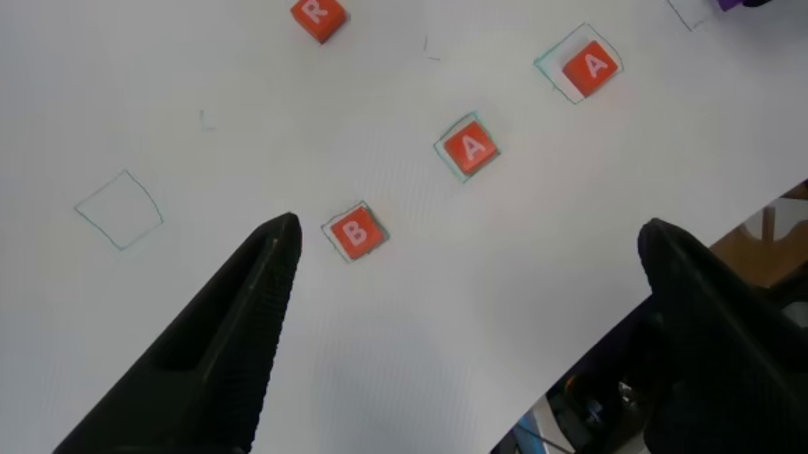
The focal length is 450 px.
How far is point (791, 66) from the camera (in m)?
0.375
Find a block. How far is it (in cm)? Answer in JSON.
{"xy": [594, 67], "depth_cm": 35.2}
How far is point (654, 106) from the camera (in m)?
0.368
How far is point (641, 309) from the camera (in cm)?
37.1
